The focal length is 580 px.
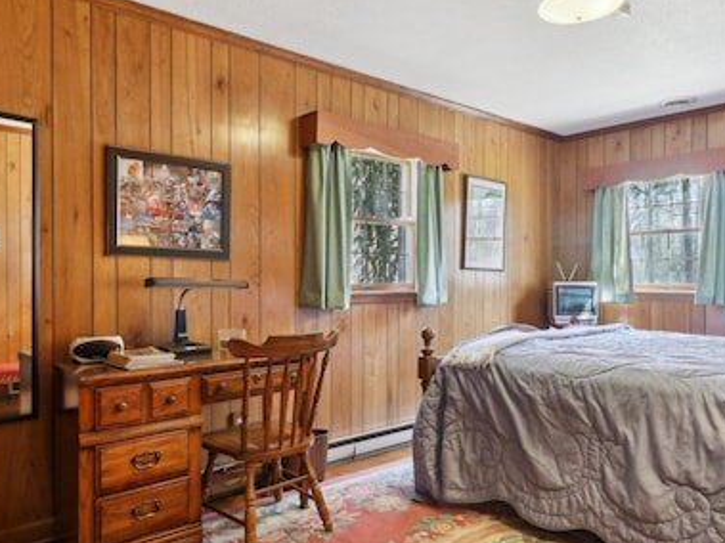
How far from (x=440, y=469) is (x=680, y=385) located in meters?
1.21

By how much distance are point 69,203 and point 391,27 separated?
1776 mm

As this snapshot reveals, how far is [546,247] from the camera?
519 cm

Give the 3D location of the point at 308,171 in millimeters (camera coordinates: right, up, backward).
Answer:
(-306, 592, -3488)

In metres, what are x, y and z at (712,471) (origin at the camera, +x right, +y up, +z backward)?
(1.24, -0.71, -1.99)

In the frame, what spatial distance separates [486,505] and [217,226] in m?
1.98

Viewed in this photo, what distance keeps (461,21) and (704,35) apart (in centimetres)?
131

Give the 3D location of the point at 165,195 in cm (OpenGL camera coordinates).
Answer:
(-96, 37, -296)

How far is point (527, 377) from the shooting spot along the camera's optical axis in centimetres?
261

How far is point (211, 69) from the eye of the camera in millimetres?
3132

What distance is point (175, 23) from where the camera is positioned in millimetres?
2981

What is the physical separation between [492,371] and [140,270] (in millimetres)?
1762

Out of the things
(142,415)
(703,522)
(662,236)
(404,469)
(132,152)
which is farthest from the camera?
(662,236)

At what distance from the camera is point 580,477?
2.38 meters

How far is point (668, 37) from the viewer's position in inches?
119

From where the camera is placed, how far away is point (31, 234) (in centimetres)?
258

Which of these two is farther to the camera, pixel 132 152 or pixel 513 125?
pixel 513 125

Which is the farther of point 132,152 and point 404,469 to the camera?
point 404,469

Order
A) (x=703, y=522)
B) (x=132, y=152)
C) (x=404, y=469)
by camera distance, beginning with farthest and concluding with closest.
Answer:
(x=404, y=469), (x=132, y=152), (x=703, y=522)

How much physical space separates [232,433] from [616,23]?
2.76m

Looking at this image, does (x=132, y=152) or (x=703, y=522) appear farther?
(x=132, y=152)

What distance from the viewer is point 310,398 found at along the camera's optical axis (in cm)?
269

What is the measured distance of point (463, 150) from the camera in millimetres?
4457
